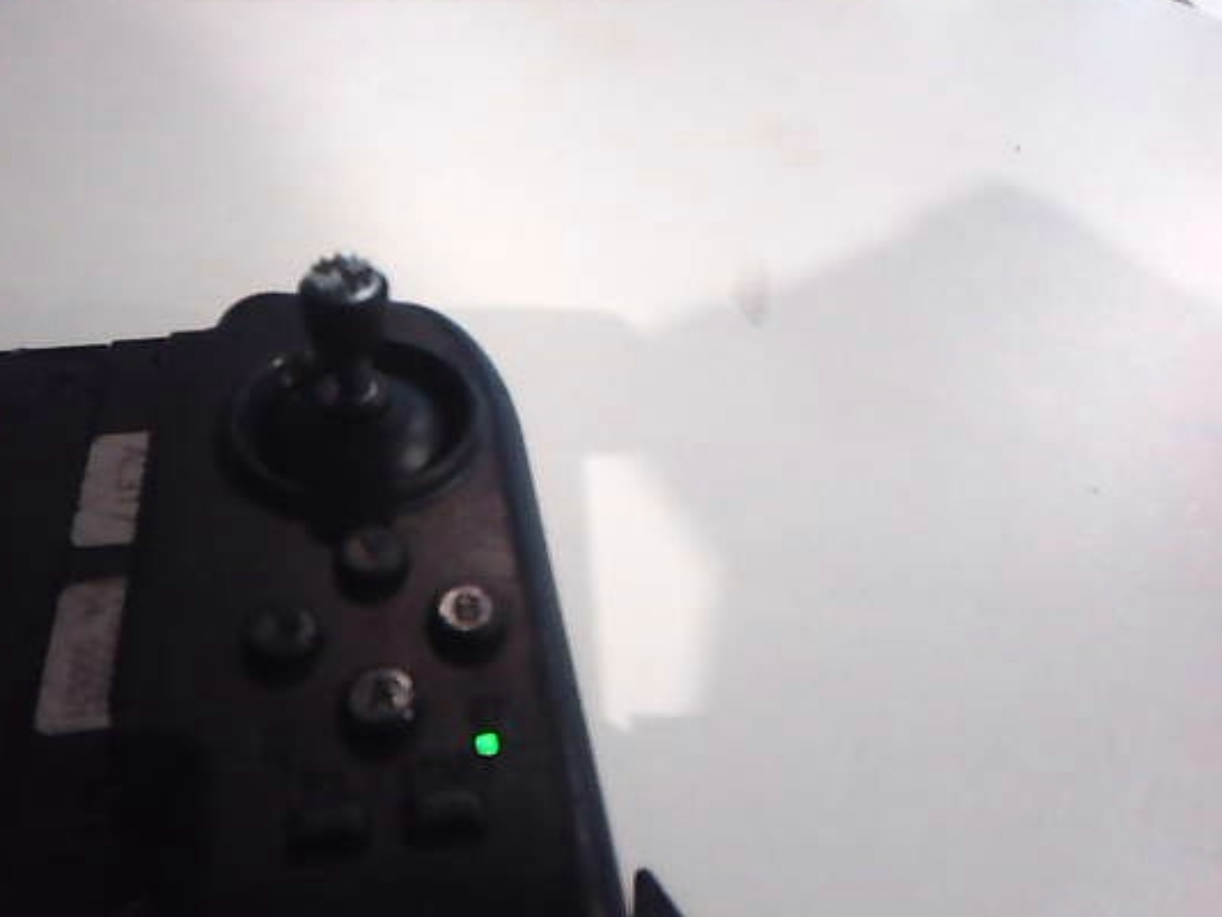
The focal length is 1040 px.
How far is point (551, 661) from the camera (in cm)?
9.7
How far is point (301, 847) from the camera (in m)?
0.084
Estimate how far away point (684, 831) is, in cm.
13.8
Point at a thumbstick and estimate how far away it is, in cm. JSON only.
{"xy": [342, 294], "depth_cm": 10.6}
